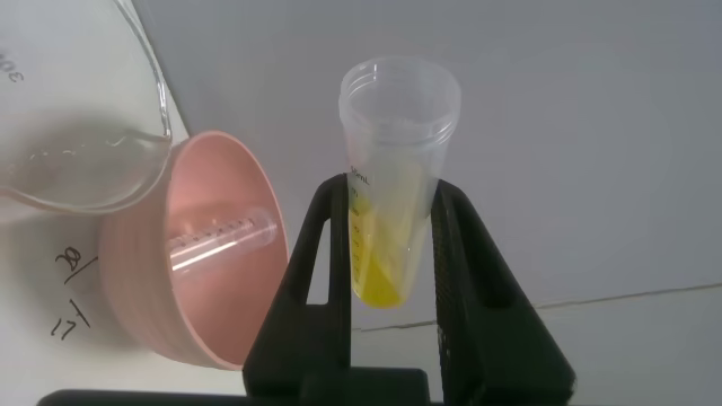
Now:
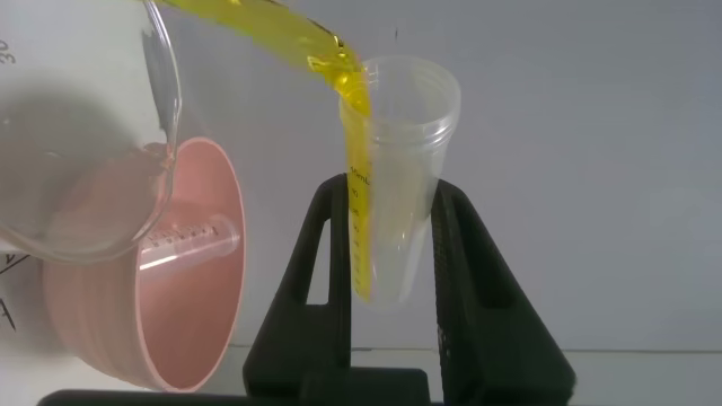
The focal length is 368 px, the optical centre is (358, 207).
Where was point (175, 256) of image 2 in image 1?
[219, 250]
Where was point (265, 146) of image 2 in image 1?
[286, 134]
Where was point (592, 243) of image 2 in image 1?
[658, 166]
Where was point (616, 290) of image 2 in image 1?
[701, 215]
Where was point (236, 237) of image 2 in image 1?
[273, 226]
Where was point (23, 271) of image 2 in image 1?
[86, 275]
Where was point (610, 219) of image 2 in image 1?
[675, 134]
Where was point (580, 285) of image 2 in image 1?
[653, 217]
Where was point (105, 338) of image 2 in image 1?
[155, 321]
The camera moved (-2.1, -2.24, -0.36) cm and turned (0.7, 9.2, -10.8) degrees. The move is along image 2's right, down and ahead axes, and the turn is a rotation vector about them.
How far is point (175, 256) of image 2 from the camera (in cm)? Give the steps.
In image 1: (219, 250)
Lens distortion: small
With the camera's turn undone = (219, 250) rotated by (-0.7, -9.2, 10.8) degrees = (140, 223)
Disparity in x = 140 - 175 = -35 px
Pixels from centre = 140 - 358 = -218 px
Depth = (focal length × move right - pixels from centre × move ahead) / disparity = (368 × (-2.1) - (-218) × (-0.36)) / (-35) = (-772.8 - 78.48) / (-35) = -851.28 / (-35) = 24.3 cm
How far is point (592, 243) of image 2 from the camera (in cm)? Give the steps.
In image 1: (658, 166)
Lens distortion: small
With the camera's turn undone = (658, 166) rotated by (-0.7, -9.2, 10.8) degrees = (572, 220)
Disparity in y = 220 - 243 = -23 px
Pixels from centre = 220 - 207 = 13 px
Depth = (focal length × move down - pixels from centre × move ahead) / disparity = (368 × (-2.24) - 13 × (-0.36)) / (-23) = (-824.32 - (-4.68)) / (-23) = -819.64 / (-23) = 35.6 cm
